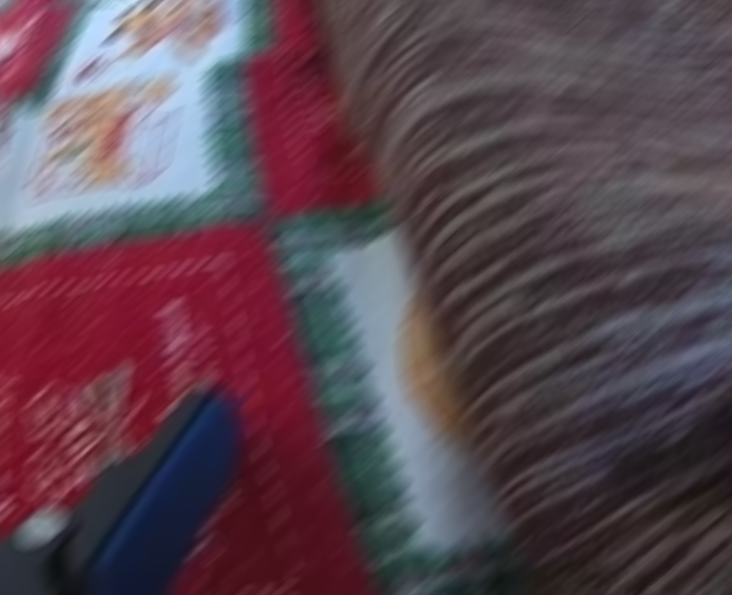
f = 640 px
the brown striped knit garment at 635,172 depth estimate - 0.120 m
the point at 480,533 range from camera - 0.114 m
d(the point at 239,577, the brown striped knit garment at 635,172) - 0.112 m
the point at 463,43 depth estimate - 0.141 m
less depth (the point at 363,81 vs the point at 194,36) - the point at 363,81
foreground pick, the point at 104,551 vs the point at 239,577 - the point at 104,551
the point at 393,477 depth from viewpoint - 0.121 m
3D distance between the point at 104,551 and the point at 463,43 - 0.129 m
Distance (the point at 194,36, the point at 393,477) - 0.169 m
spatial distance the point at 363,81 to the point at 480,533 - 0.109 m
